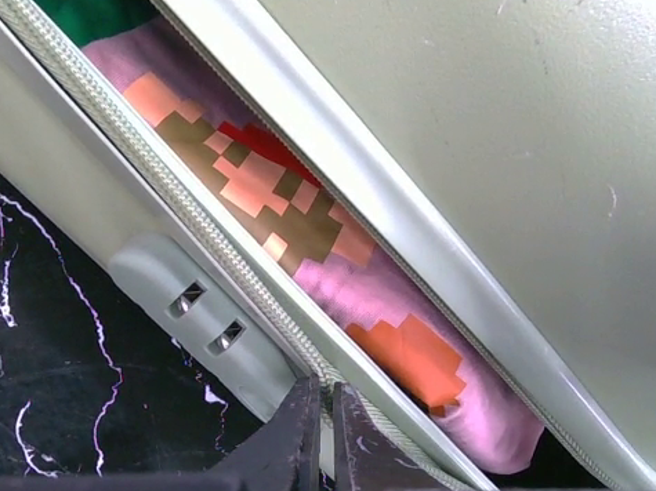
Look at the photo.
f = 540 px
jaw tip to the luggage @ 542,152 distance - 8.2 centimetres
